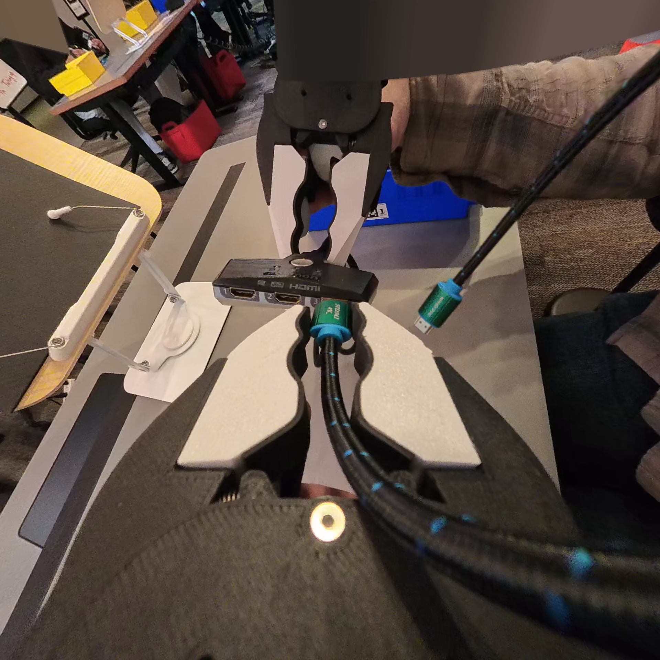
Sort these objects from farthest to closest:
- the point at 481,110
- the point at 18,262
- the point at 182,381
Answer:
the point at 182,381 > the point at 18,262 > the point at 481,110

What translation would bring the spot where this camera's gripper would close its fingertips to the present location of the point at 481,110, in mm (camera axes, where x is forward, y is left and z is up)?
(90, -127, 174)

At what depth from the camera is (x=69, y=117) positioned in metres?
2.282

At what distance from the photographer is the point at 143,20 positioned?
2.066 meters

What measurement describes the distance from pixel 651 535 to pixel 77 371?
7.715 feet

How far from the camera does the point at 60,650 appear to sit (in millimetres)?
37

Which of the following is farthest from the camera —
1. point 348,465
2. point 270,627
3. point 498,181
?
point 498,181

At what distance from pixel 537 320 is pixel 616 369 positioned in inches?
4.20

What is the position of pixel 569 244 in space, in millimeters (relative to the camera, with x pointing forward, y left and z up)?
(1055, -912, 325)

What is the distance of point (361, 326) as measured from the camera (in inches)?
4.35

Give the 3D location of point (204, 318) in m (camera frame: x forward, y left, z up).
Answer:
(0.493, 0.224, 0.020)

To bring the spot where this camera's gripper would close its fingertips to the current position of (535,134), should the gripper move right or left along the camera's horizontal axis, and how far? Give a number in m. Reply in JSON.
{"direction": "right", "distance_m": 0.178}

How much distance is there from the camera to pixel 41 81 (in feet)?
6.386

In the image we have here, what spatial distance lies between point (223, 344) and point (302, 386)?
16.10 inches

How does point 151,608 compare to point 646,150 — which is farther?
point 646,150

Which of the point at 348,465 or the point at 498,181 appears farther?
the point at 498,181

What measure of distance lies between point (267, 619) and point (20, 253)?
0.455 metres

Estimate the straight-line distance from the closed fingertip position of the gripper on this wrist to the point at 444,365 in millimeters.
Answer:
68

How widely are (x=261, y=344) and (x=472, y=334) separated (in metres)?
0.306

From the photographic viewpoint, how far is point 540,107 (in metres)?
0.231

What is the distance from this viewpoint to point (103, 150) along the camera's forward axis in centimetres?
347.6

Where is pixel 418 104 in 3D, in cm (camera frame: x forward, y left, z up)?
(23.0, -7.4, 18.8)

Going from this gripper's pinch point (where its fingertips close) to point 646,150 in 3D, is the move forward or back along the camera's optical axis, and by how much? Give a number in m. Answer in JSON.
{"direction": "forward", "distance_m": 0.091}

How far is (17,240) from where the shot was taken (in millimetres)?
316

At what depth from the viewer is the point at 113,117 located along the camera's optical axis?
6.311 feet

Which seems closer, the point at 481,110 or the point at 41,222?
the point at 481,110

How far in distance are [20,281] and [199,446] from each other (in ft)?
1.309
